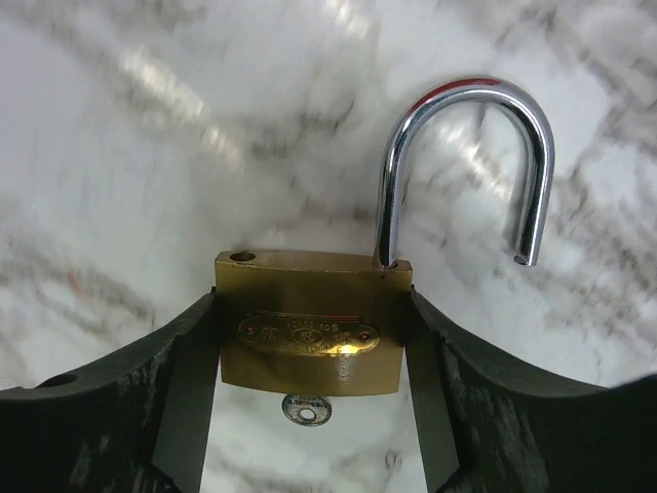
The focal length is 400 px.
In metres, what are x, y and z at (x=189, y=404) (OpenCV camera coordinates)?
(-0.037, 0.040, 0.104)

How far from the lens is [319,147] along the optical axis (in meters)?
0.133

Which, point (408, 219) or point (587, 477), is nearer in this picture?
point (587, 477)

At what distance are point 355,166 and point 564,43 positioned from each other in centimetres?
7.1

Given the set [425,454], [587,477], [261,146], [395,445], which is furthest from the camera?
[395,445]

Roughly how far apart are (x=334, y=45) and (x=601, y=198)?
0.102 m

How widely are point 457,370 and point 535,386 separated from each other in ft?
0.068

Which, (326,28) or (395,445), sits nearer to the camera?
(326,28)

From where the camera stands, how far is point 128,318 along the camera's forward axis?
0.161 meters

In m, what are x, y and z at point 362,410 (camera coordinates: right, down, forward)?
(0.014, 0.070, 0.175)

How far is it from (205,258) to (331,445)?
0.104 meters

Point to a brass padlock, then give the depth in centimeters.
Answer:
(307, 308), 13.5 centimeters

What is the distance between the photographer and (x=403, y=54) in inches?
4.77

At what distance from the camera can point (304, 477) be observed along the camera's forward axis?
7.58 inches

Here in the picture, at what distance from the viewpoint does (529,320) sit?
0.155 m

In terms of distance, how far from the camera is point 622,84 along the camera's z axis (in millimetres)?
122

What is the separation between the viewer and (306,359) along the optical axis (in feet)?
0.458

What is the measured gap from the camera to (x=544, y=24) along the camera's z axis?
116mm
